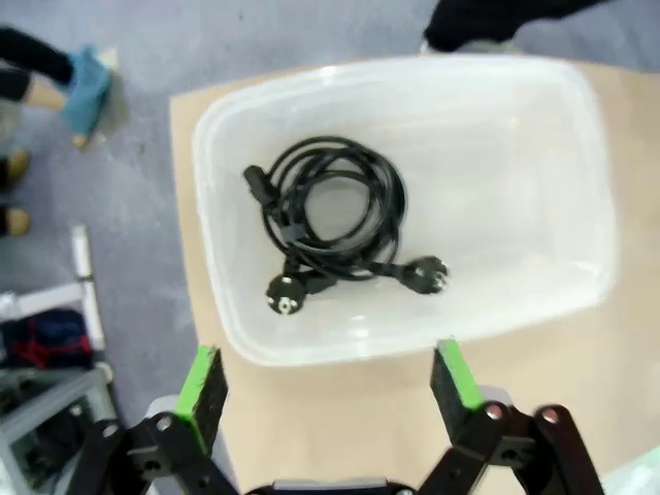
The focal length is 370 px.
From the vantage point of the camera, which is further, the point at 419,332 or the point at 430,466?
the point at 430,466

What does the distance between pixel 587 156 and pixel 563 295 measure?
0.122 meters

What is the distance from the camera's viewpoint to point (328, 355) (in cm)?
27.4

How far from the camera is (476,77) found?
26.6 centimetres

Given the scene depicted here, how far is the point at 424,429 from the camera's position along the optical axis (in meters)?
0.394

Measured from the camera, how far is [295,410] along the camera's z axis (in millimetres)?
397

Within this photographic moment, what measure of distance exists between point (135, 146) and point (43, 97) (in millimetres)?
422

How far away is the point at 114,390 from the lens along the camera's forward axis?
1324 millimetres

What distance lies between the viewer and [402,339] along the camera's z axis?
0.274 meters

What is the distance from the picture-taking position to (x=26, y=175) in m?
1.272

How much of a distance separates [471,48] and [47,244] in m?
1.773

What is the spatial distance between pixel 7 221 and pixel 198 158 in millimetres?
1568

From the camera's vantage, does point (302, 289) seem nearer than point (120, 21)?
Yes

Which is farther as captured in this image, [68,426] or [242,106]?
[68,426]

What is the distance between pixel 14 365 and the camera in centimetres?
113.8

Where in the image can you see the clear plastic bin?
(496, 123)

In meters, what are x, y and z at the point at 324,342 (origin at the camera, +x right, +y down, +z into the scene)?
(-0.004, 0.068, 0.284)

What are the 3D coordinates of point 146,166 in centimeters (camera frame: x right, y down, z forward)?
(-67.5, -32.6, 125.0)
